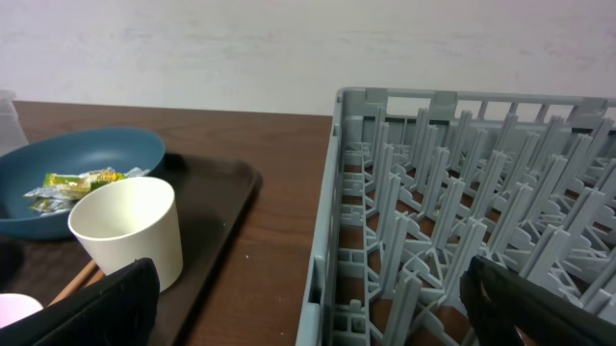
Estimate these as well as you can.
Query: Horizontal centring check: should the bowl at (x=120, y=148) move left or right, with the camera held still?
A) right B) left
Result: A
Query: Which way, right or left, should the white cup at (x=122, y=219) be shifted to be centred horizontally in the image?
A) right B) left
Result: A
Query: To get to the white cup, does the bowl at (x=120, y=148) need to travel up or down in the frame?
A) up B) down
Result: B
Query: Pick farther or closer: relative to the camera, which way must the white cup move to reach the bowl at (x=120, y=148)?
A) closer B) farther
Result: B
